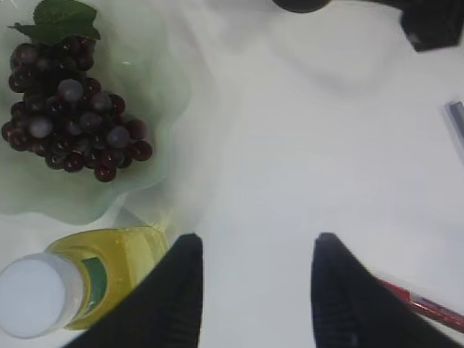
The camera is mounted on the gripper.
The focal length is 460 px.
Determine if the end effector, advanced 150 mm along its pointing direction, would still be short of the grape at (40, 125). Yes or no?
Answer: Yes.
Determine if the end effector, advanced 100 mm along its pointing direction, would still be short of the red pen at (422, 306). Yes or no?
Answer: Yes.
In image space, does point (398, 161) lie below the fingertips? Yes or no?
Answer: No.
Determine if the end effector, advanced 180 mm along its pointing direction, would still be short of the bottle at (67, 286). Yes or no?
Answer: No.
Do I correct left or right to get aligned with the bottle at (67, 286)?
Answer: Left.
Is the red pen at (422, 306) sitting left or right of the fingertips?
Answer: Right.
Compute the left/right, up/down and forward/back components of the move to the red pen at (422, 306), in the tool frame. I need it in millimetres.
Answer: Right by 150 mm, then down by 207 mm, then forward by 229 mm.
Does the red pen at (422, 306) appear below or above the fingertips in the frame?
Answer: Below.
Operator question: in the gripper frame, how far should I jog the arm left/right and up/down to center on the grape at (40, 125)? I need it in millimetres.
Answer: Left by 171 mm, then down by 45 mm.
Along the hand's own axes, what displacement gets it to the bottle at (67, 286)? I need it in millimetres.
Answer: Left by 93 mm, then down by 76 mm, then forward by 88 mm.
